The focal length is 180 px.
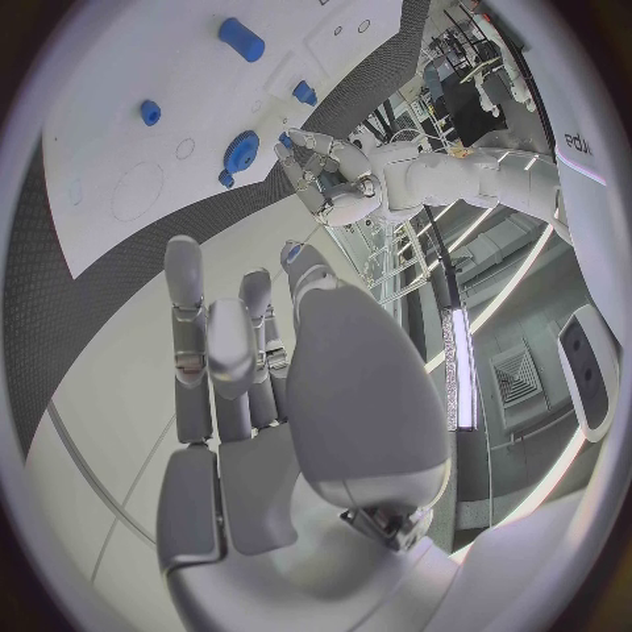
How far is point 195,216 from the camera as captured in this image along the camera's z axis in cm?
25.1

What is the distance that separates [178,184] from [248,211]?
0.307m

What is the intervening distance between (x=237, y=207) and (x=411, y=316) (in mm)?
3335

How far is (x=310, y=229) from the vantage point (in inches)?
46.90

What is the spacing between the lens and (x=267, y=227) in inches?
37.20

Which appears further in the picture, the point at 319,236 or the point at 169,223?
the point at 319,236

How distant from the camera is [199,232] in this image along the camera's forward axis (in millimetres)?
301

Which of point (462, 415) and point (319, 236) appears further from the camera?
point (319, 236)

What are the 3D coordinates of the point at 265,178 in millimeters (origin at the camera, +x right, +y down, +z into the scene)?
(-106, -260, 366)

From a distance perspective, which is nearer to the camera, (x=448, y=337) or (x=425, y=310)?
(x=448, y=337)

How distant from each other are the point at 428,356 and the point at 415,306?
0.965 m

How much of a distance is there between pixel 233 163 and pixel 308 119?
186 mm

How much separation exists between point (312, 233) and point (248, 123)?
1056 millimetres

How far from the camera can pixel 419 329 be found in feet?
8.900

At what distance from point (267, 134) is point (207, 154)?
0.113 m

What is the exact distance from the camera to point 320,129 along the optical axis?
1.111 ft

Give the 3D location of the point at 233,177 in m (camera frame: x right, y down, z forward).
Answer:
(-0.134, -0.194, 0.259)

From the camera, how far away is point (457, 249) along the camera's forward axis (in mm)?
2957

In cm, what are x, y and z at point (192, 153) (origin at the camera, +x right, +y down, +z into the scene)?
(-13.3, -14.8, 14.4)

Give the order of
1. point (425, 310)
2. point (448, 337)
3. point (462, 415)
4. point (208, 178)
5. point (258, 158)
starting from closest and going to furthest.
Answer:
point (208, 178) < point (258, 158) < point (462, 415) < point (448, 337) < point (425, 310)

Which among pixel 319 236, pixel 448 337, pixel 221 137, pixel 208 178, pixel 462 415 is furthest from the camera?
pixel 319 236

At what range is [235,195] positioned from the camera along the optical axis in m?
0.316

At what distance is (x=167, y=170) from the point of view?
0.131 metres
